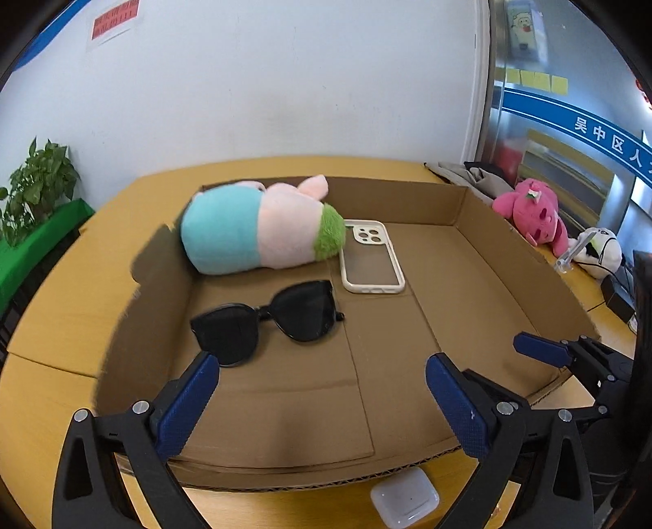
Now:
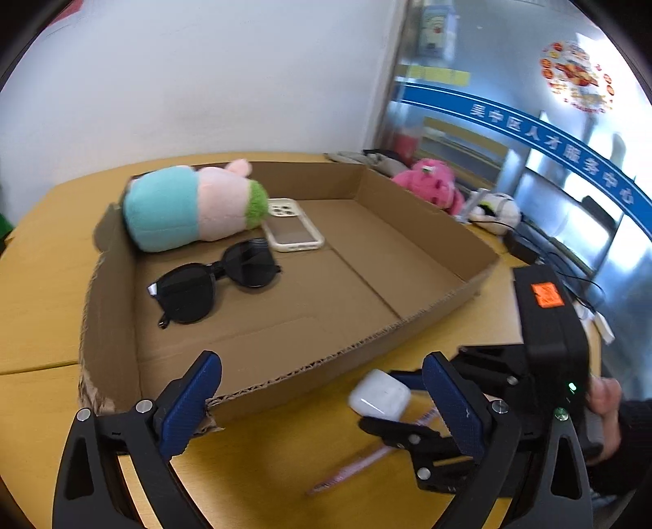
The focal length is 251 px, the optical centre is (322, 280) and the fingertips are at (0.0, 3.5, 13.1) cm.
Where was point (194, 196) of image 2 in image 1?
[253, 224]
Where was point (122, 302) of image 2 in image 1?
[164, 334]
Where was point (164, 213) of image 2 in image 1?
[219, 240]
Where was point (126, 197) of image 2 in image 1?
[184, 215]
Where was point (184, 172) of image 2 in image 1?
[247, 193]
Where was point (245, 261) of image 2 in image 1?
[298, 306]
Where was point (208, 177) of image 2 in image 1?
[273, 201]
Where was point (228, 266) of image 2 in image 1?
[277, 312]
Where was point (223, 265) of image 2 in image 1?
[272, 310]
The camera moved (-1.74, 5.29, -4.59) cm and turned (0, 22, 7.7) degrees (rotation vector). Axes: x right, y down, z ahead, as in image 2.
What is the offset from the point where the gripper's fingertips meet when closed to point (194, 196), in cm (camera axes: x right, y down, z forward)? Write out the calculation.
Match in image 1: (253, 224)
Lens distortion: too large to triangulate
Depth ≈ 24.0 cm
Right of the camera ≈ -14.2 cm
Down from the camera ≈ -9.3 cm
Offset = (right, down, depth) - fingertips = (-14.2, -9.3, 24.0) - (0.0, 3.5, 13.1) = (-14.2, -12.8, 10.9) cm
Would the fingertips close on that exact spot? no
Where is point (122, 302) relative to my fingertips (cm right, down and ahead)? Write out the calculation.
Match in image 1: (164, 334)
Lens distortion: too large to triangulate
Depth ≈ 17.0 cm
Right of the camera ≈ -17.9 cm
Down from the camera ≈ 2.0 cm
Offset = (right, down, depth) - fingertips = (-17.9, 2.0, 17.0) - (0.0, 3.5, 13.1) = (-17.9, -1.5, 3.9) cm
Would the fingertips close on that exact spot? no
